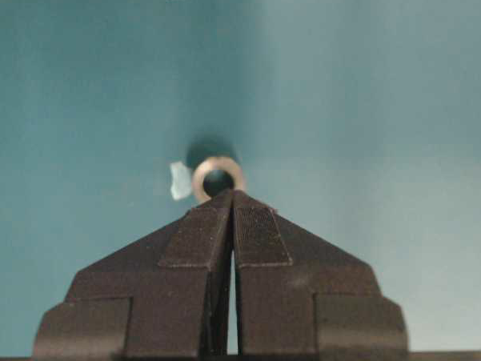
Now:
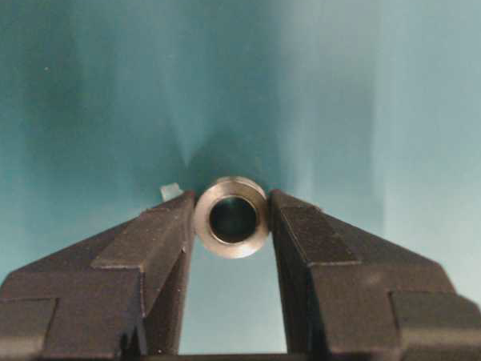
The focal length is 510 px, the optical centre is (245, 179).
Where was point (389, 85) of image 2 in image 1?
[322, 92]
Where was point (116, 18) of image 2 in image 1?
[138, 51]
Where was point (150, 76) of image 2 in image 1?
[161, 90]
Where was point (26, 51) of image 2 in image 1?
[79, 75]
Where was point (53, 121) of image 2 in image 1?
[97, 121]
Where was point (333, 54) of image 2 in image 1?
[283, 72]
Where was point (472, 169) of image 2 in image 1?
[382, 148]
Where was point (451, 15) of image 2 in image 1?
[363, 45]
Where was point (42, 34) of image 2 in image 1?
[89, 63]
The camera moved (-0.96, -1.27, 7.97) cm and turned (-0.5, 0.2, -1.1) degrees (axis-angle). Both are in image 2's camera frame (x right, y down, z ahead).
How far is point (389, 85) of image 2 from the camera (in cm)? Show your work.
Match in image 1: (322, 92)
Lens distortion: small
Without the rotation = (322, 92) rotated by (0.5, -0.2, 1.1) degrees = (322, 89)
Parallax in x = 322 − 389 = -67 px
Pixels from centre = 322 − 245 = 77 px
Depth = (focal length × move right − pixels from centre × move ahead) ÷ parallax = (510 × (-0.96) − 77 × 7.97) ÷ (-67) = (-489.6 − 613.69) ÷ (-67) = -1103.29 ÷ (-67) = 16.5 cm
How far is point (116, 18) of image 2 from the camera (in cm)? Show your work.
Match in image 1: (138, 51)
Lens distortion: small
Without the rotation = (138, 51) rotated by (0.5, -0.2, 1.1) degrees = (138, 44)
Parallax in y = 44 − 18 = 26 px
Pixels from centre = 44 − 179 = -135 px
Depth = (focal length × move down − pixels from centre × move ahead) ÷ parallax = (510 × (-1.27) − (-135) × 7.97) ÷ 26 = (-647.7 − (-1075.95)) ÷ 26 = 428.25 ÷ 26 = 16.5 cm
